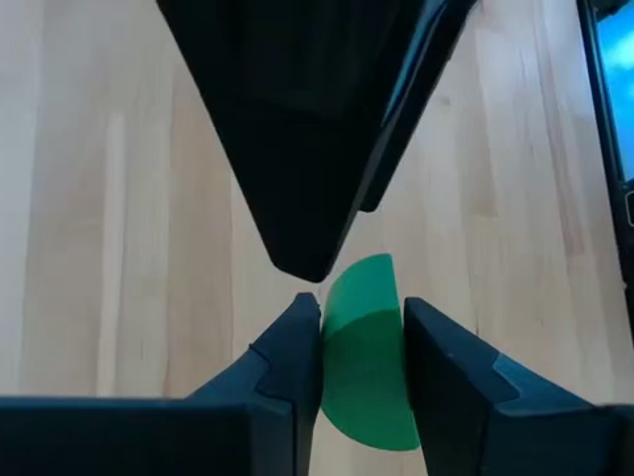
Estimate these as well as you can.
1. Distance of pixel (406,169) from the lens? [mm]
around 432 mm
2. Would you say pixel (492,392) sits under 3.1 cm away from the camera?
no
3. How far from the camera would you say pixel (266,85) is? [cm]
around 7.0 cm
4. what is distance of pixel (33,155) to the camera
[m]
around 0.319 m
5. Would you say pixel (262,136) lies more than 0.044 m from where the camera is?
yes
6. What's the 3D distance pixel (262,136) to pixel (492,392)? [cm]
around 5.5 cm
